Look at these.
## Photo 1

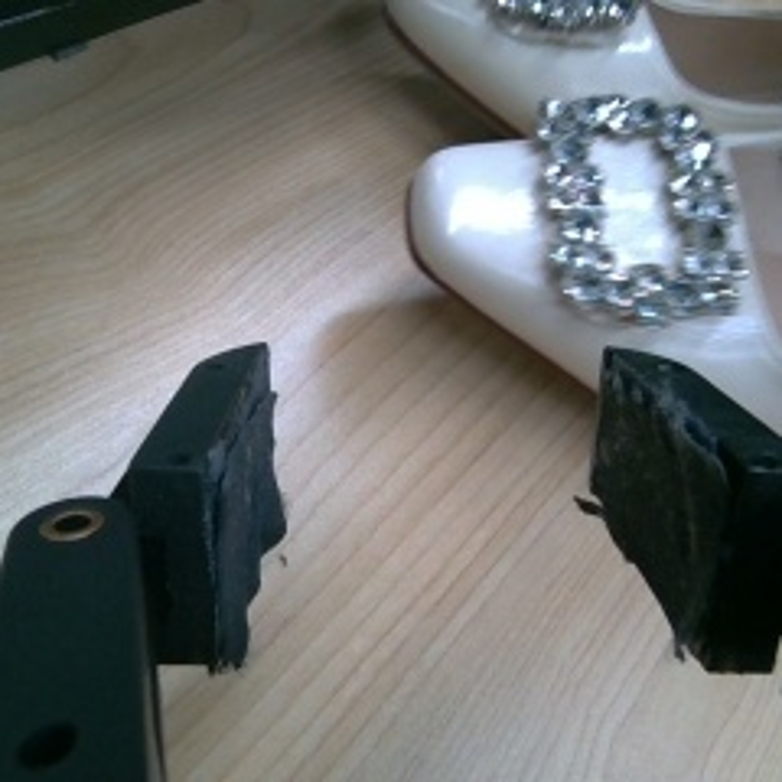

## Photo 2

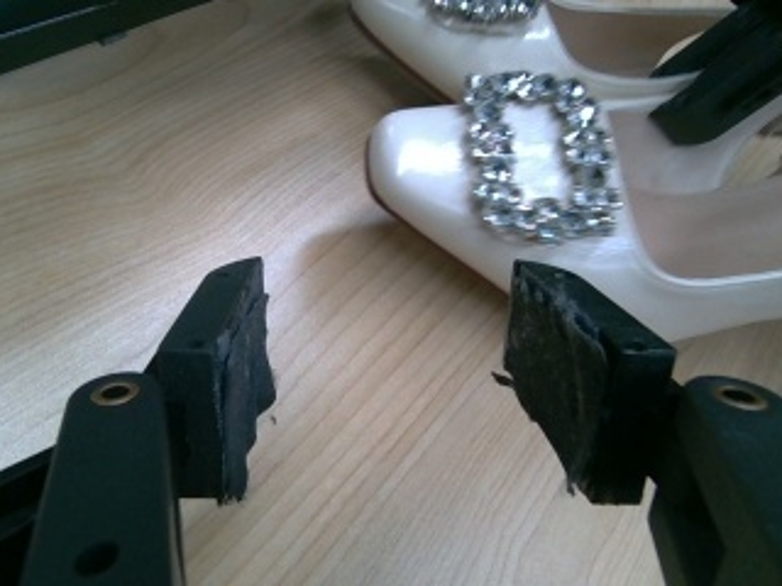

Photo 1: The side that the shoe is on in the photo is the right.
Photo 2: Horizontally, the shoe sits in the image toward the right.
